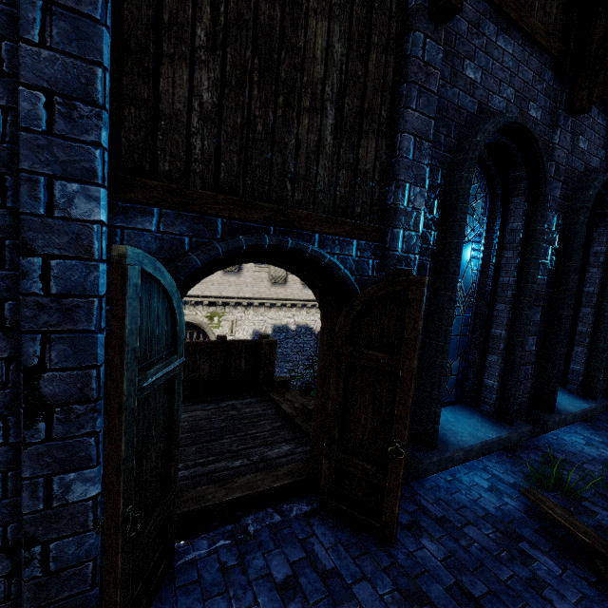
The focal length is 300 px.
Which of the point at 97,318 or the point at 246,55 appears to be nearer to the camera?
the point at 97,318

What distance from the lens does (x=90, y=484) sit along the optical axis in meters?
2.17

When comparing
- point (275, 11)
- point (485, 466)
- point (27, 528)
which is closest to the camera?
point (27, 528)

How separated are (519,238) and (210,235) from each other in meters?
4.32

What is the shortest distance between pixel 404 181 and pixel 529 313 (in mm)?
2837

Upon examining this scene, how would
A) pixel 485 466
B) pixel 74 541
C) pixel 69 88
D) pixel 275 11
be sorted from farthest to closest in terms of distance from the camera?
pixel 485 466 → pixel 275 11 → pixel 74 541 → pixel 69 88

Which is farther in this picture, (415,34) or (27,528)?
(415,34)

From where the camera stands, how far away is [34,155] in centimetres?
181

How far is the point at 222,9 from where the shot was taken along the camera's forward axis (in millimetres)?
2312

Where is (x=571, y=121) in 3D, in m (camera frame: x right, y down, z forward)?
(4.08, -2.79, 4.64)

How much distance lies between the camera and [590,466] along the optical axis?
15.5 ft

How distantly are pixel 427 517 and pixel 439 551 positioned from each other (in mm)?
432

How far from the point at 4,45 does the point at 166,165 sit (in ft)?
3.21

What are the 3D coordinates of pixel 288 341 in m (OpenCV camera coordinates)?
(-1.40, 3.34, 27.06)

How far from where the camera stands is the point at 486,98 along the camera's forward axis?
12.3 ft

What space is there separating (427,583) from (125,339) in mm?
3210

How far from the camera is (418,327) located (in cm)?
277

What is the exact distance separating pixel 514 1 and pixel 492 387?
16.5ft

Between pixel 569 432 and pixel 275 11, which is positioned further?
pixel 569 432

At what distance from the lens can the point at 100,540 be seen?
2352 millimetres

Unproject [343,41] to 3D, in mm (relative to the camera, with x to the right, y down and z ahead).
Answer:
(366, -2437, 2820)

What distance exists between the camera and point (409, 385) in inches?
111

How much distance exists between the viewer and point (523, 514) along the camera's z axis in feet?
11.8
